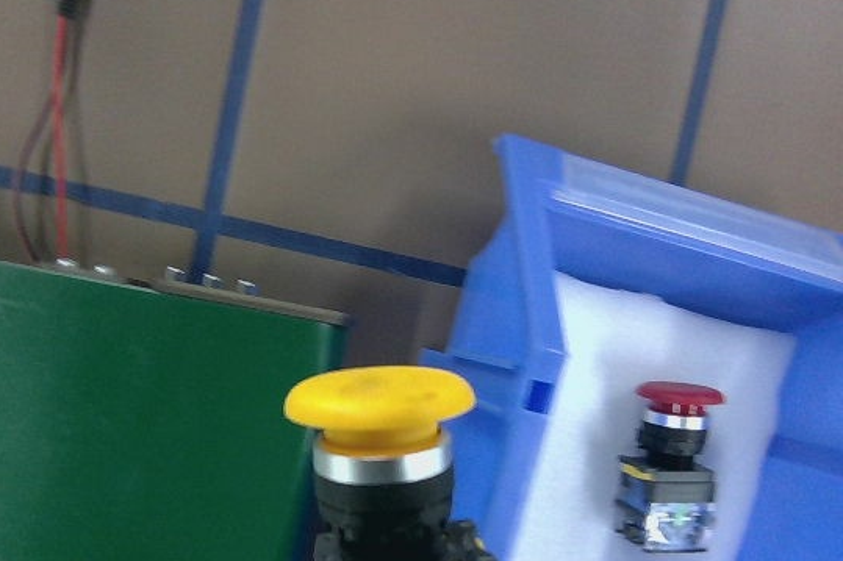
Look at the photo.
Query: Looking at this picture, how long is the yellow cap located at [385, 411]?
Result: 1.5 inches
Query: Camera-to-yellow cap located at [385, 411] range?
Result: 5.9 inches
